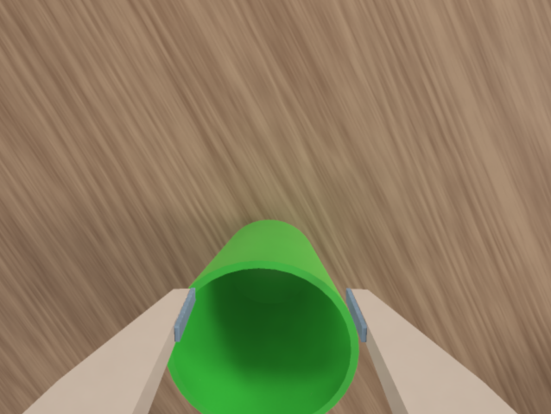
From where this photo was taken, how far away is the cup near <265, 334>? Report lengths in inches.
Depth: 9.5 inches.
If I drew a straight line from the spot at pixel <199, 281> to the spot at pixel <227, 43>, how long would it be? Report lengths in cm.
Somewhere around 12.8 centimeters.
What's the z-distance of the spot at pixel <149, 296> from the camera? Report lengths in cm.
The spot at pixel <149, 296> sits about 27.2 centimeters away.
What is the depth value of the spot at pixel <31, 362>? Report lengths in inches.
I'd estimate 11.2 inches.
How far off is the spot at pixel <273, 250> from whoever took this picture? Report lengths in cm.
I'd estimate 18.5 centimeters.
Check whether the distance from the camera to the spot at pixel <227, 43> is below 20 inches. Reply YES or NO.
YES
